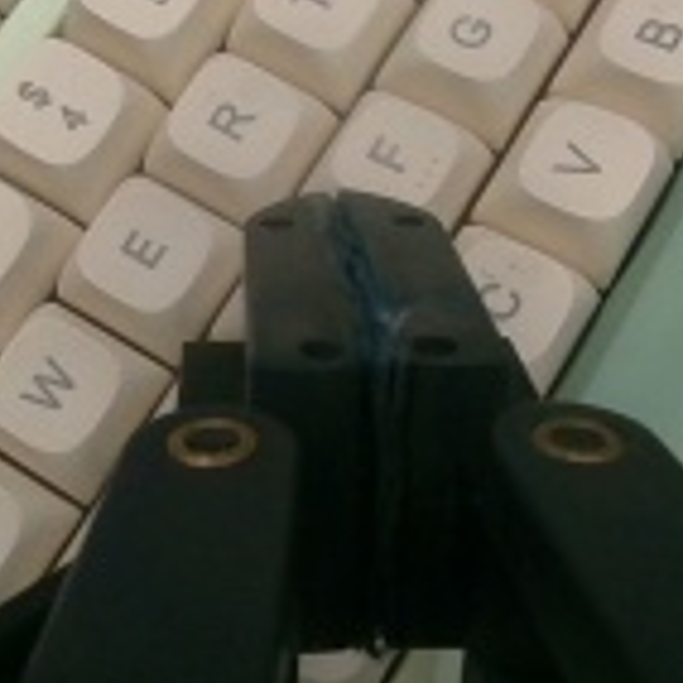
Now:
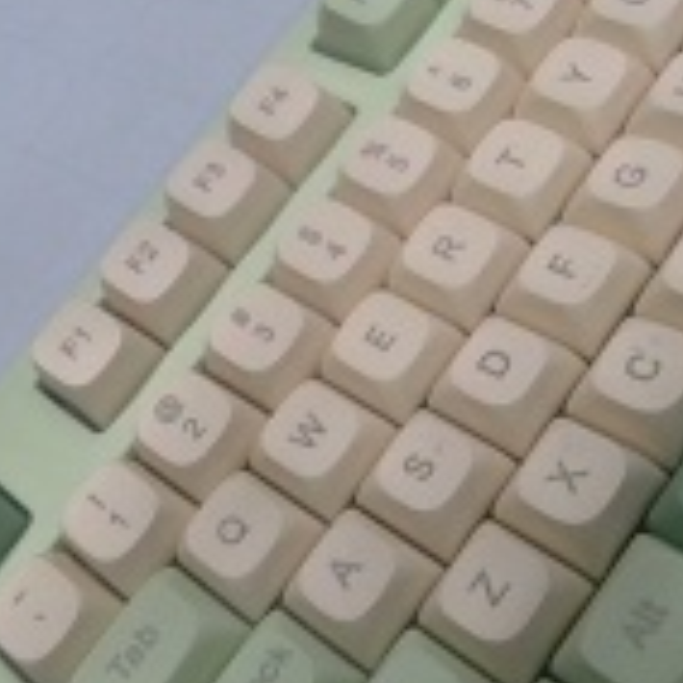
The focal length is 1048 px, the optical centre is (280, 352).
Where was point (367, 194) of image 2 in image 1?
[114, 36]
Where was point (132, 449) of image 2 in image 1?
out of view
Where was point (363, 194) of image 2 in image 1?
[107, 35]
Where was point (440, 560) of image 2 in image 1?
hidden
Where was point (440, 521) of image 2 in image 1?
hidden
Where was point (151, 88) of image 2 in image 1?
out of view
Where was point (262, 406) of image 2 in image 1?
out of view
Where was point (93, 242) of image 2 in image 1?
out of view
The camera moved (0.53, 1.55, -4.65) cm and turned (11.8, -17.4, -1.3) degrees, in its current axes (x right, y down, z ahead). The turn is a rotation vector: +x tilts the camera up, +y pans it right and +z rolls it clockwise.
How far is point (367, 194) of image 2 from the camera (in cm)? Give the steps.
Match in image 1: (114, 36)
Lens distortion: small
With the camera's turn undone = (114, 36) rotated by (-11.8, 17.4, 1.3) degrees = (441, 262)
Parallax in x = 441 - 367 = 74 px
Pixels from centre = 441 - 280 = 161 px
Depth = (focal length × move right - pixels from centre × move ahead) / parallax = (1048 × 0.53 - 161 × (-4.65)) / 74 = (555.44 - (-748.65)) / 74 = 1304.09 / 74 = 17.6 cm
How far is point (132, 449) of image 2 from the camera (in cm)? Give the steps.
Match in image 1: out of view, so can't triangulate
Depth ≈ 17.8 cm
